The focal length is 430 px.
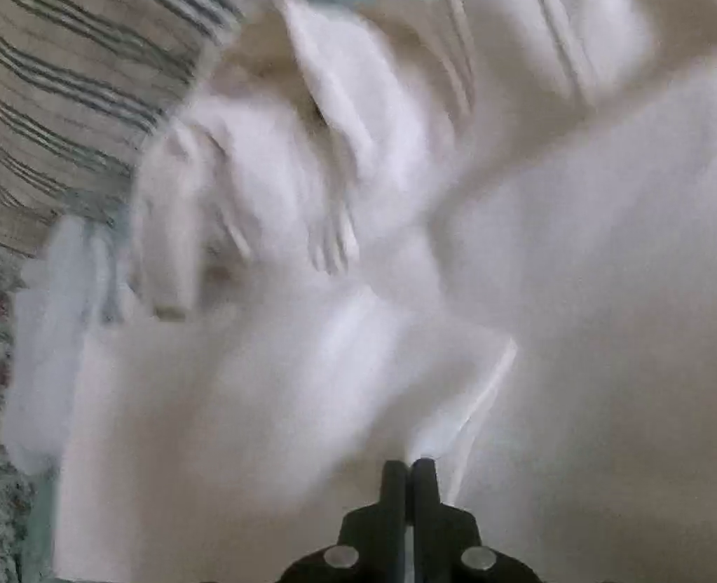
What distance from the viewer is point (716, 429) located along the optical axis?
0.243 ft

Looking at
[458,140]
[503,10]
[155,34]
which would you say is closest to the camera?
[503,10]

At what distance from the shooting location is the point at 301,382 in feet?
0.530

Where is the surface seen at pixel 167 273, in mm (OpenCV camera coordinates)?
(-106, -13, 224)

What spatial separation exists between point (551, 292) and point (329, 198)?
0.375 ft

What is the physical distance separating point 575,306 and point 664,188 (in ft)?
0.149

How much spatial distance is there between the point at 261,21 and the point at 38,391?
491mm

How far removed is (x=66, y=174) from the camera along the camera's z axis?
41.7 cm

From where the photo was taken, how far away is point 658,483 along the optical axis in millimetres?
79

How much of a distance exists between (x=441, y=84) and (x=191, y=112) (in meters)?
0.126

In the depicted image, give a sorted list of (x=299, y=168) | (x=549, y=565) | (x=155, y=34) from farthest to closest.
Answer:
1. (x=155, y=34)
2. (x=299, y=168)
3. (x=549, y=565)

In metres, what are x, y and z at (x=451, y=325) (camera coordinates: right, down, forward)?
(0.031, 0.011, 0.141)

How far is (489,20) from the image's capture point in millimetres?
136

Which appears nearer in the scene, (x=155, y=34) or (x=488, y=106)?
(x=488, y=106)

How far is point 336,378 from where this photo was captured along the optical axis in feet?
0.513

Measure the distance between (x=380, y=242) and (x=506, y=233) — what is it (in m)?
0.056

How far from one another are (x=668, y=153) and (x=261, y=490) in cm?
17.9

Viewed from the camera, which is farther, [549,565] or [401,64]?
[401,64]

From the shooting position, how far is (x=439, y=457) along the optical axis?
11.9cm

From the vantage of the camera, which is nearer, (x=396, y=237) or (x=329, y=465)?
(x=329, y=465)

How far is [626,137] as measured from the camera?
0.108m

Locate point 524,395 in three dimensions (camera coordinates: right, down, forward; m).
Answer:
(0.048, 0.029, 0.116)

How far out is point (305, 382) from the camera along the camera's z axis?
0.527ft
